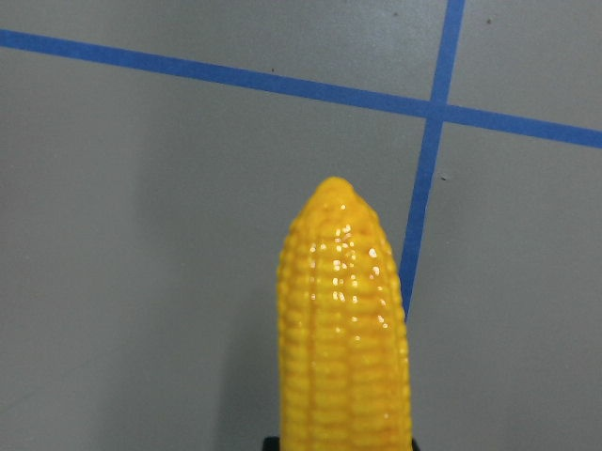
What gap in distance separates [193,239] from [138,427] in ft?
0.389

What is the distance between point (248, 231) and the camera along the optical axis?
0.845 ft

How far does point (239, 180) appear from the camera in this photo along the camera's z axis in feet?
0.843

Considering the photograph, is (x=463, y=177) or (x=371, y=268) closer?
(x=371, y=268)

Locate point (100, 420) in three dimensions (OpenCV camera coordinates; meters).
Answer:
(-0.121, 0.119, 0.261)

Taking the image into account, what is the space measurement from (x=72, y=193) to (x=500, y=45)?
10.53 inches

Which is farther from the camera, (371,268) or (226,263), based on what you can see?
(226,263)

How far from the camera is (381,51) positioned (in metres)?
0.255

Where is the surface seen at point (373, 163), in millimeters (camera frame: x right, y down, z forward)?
(43, -36, 256)

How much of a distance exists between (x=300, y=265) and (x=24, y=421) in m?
0.240

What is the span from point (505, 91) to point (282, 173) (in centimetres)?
14.0

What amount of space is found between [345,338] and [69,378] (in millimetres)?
217

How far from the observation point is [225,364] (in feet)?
0.851

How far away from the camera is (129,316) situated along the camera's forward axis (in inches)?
10.22

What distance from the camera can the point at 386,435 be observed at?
0.379ft

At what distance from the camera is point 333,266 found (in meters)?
0.124

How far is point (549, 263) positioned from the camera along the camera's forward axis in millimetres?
257

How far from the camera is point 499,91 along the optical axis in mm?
255

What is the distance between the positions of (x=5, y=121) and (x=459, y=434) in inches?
12.98

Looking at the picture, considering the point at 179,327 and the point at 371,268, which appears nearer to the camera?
the point at 371,268

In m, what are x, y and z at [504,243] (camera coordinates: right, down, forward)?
(0.120, 0.012, 0.257)
